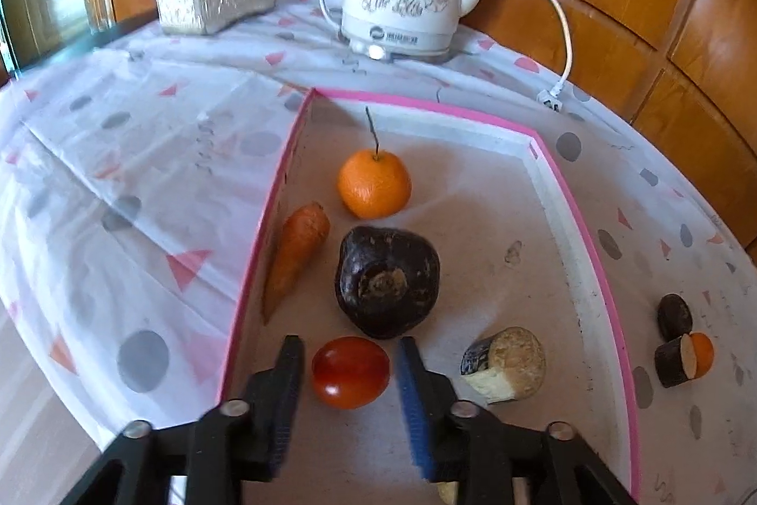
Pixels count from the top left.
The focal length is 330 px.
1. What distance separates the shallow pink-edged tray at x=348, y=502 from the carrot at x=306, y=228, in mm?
124mm
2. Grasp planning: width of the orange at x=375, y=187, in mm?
38mm
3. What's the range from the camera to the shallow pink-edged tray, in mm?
107mm
